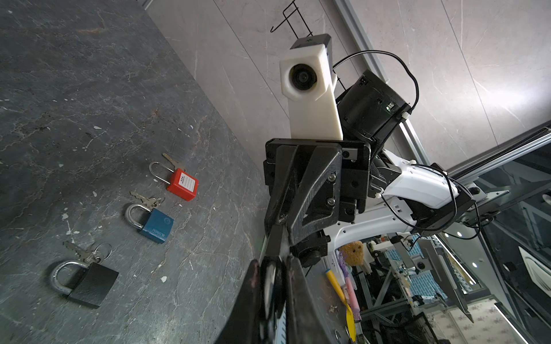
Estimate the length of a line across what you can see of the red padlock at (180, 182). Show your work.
Physical size ≈ 8.8 cm
Edges: (157, 162), (195, 196)
Size in pixels = √((195 − 157)² + (196 − 162)²) = 51 px
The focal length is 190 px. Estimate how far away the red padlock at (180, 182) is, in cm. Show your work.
Depth = focal length × physical size / size in pixels = 190 × 8.8 / 51 = 32.8 cm
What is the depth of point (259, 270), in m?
0.086
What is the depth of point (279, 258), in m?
0.092
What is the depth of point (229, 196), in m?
0.468
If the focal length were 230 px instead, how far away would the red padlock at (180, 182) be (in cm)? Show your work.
Depth = focal length × physical size / size in pixels = 230 × 8.8 / 51 = 39.7 cm
